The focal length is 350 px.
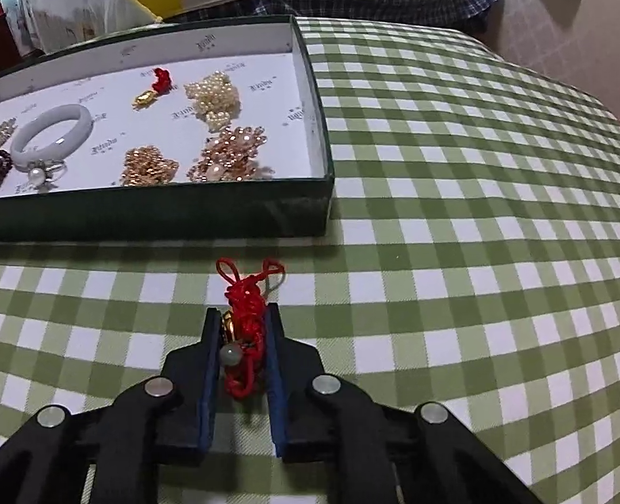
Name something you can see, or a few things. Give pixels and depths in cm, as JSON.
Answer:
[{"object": "red knotted charm", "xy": [246, 291], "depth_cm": 12.3}]

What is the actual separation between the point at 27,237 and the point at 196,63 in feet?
0.67

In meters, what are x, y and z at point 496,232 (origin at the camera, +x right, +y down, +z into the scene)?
(0.098, -0.009, 0.166)

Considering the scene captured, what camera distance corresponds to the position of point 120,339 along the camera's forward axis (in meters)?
0.12

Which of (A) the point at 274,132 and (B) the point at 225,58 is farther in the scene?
(B) the point at 225,58

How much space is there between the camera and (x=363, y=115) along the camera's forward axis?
0.719 feet

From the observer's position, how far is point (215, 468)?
9.8 centimetres

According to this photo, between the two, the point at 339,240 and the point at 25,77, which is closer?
the point at 339,240

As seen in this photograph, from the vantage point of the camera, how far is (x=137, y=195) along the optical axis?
0.407ft

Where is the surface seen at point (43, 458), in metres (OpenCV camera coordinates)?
(-0.049, 0.042, 0.045)

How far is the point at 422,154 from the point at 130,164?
0.17m

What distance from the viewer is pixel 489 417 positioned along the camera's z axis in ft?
0.37

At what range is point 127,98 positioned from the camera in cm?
22.6

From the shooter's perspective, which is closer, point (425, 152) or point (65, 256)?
point (65, 256)

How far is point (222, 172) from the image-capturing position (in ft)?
0.54

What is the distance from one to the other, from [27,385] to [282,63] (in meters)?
0.28

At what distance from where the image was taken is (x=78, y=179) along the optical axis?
0.17m

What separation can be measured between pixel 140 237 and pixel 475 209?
0.560 ft
